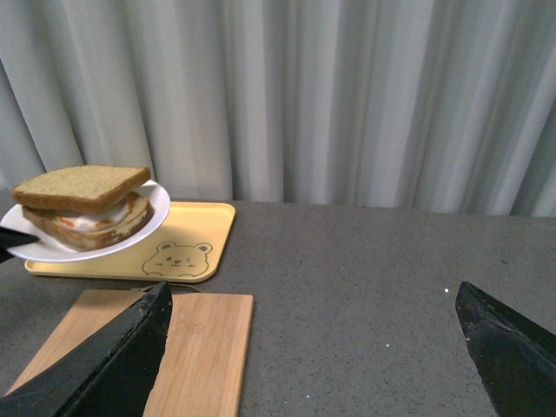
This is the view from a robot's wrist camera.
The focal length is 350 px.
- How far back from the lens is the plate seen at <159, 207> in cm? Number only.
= 48.1
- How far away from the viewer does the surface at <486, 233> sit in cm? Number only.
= 63.2
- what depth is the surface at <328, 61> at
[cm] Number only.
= 59.7
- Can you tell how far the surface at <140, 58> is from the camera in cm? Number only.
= 62.4
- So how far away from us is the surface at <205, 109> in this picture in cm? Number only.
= 64.2
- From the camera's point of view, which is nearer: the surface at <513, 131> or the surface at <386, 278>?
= surface at <386, 278>
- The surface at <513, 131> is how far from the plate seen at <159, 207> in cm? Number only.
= 63.5
